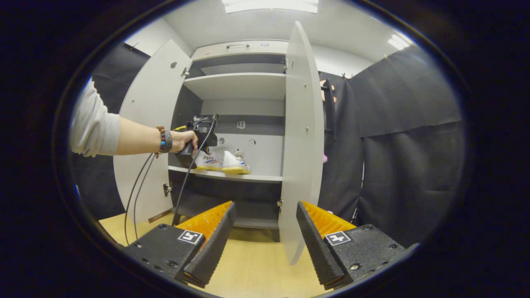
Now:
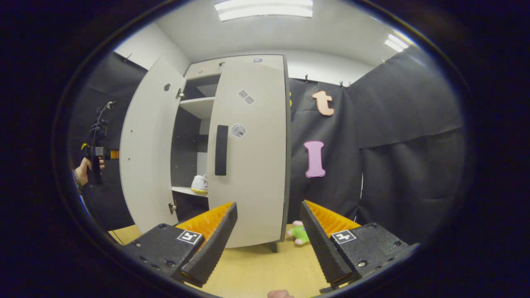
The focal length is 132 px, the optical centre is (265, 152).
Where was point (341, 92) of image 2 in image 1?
[344, 83]
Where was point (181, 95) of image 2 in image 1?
[186, 73]
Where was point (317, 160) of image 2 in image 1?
[319, 146]
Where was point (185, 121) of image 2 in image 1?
[187, 98]
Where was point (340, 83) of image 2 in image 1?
[342, 75]
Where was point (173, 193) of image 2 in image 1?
[169, 172]
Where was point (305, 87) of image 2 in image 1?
hidden
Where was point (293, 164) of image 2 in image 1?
hidden
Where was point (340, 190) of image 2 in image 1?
[341, 179]
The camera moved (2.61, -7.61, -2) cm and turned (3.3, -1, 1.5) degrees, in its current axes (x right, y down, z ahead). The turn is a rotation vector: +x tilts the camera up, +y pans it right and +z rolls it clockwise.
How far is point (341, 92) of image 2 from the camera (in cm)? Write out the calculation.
In image 1: (344, 83)
Lens distortion: too large to triangulate
Estimated depth ~ 106.2 cm
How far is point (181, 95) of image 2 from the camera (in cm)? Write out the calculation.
In image 1: (186, 73)
Lens distortion: too large to triangulate
Estimated depth ~ 48.4 cm
